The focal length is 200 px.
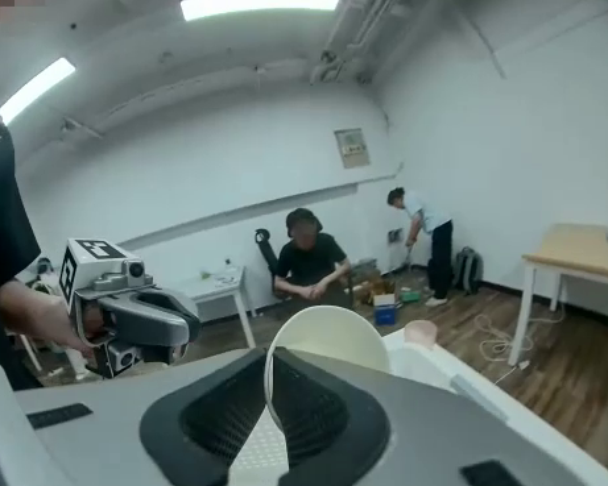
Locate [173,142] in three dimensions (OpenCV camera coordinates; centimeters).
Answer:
(-167.2, -136.6, 215.1)

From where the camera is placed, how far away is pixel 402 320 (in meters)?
1.866

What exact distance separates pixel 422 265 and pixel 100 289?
131.28 inches

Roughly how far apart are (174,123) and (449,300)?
3.969 m

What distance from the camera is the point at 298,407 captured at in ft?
0.223

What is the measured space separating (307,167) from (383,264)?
69.86 inches

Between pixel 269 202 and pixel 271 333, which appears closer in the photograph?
pixel 271 333

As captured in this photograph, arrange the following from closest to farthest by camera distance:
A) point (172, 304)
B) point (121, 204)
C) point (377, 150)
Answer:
point (172, 304), point (121, 204), point (377, 150)

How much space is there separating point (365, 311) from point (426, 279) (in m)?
1.091

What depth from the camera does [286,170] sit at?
8.376ft

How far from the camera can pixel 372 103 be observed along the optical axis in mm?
2760

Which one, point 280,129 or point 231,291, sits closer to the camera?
point 231,291

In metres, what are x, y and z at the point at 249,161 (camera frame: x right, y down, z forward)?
(-0.674, -1.069, 2.430)

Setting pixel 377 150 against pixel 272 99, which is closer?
pixel 272 99

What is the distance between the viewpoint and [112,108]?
151.4 centimetres

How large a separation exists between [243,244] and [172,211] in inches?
41.23

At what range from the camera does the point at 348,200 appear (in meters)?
2.807

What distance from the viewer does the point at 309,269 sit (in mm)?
1619

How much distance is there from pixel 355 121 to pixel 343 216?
142.1cm

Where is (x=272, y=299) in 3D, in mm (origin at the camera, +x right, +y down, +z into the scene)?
(-424, 785, 2664)

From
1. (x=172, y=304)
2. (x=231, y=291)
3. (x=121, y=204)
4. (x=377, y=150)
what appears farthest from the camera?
(x=377, y=150)

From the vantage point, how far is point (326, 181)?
8.815ft

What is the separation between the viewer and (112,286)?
6.02 inches
